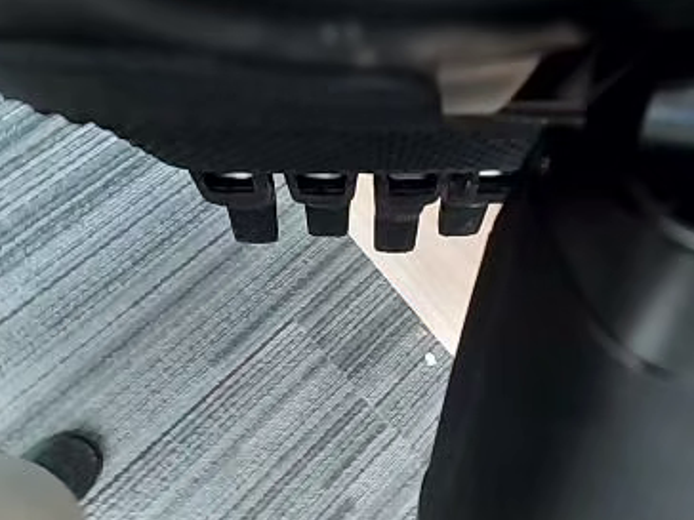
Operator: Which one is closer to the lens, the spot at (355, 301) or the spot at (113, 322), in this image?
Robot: spot at (113, 322)
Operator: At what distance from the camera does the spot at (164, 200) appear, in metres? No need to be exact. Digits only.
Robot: 0.62
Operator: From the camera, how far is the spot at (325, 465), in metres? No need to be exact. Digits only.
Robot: 0.60
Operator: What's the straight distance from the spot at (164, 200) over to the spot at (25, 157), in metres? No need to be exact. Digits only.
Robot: 0.13
